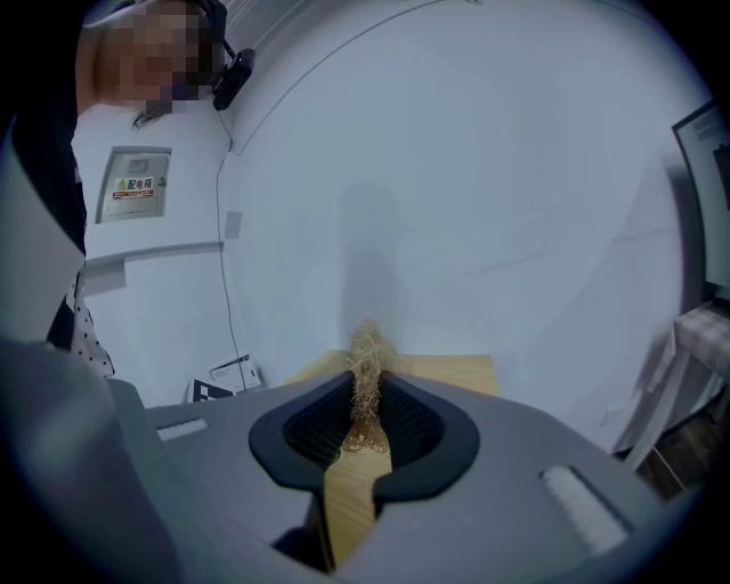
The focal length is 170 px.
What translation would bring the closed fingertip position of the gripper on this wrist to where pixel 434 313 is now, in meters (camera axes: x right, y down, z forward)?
(0.197, 0.020, 0.367)

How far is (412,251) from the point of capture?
0.473 meters

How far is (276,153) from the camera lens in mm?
694

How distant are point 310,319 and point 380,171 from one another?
25.50 inches

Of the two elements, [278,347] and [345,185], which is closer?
[345,185]

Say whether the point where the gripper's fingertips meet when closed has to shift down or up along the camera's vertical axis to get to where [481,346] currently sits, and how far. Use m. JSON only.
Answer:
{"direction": "down", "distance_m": 0.111}

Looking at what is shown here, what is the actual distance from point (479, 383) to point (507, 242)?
0.339 meters

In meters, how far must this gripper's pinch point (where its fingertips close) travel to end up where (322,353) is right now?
0.725

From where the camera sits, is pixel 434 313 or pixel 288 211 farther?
pixel 288 211

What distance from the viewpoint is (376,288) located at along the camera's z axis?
0.553 metres

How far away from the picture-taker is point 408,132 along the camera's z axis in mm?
396

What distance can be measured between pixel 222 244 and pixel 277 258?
23.16 inches

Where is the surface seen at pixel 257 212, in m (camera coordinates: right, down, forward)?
(-0.640, -0.433, 0.846)

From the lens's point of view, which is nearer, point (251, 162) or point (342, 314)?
point (342, 314)

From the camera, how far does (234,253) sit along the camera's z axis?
1.013 metres

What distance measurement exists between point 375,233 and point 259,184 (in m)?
0.828

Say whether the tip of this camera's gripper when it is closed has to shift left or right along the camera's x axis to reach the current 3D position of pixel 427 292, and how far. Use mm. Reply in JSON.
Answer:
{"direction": "right", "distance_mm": 175}

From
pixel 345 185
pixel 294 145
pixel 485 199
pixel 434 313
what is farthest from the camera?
pixel 294 145

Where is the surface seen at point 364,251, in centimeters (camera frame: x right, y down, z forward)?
(-1.2, -11.8, 55.1)

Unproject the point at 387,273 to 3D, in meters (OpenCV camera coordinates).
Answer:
(0.059, -0.045, 0.526)

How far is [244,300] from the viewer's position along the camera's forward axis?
109.3cm

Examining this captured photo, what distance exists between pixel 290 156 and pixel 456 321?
95.2cm

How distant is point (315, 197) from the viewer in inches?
24.12

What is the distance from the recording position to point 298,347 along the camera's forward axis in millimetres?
833

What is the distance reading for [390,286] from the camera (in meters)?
0.528

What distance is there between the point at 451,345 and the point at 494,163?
19.85 inches

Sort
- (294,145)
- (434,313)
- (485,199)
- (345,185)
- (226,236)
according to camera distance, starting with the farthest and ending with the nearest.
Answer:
(226,236), (294,145), (345,185), (434,313), (485,199)
